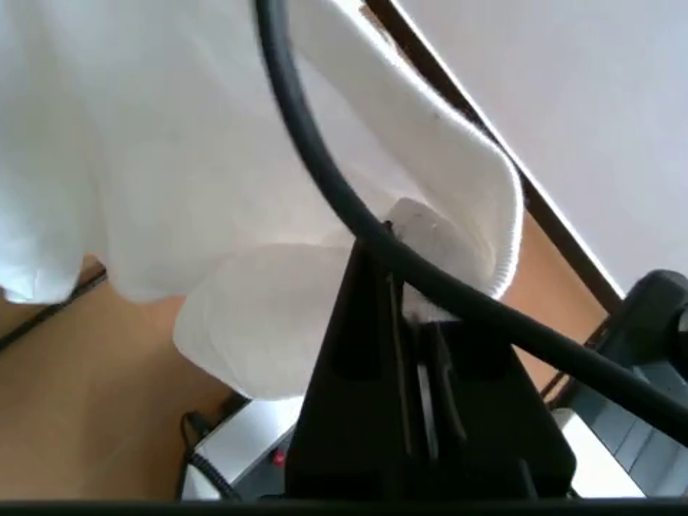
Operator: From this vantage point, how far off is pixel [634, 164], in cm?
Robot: That's 123.2 centimeters.
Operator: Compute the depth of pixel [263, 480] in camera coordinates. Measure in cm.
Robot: It's roughly 88.9 centimeters from the lens.
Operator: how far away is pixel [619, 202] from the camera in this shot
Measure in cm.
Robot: It's about 133.4 centimeters away.
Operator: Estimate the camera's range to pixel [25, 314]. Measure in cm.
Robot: It's 101.5 centimeters away.
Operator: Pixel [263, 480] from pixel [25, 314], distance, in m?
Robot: Close to 0.618 meters.
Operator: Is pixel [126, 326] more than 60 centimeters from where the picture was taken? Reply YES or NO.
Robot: YES
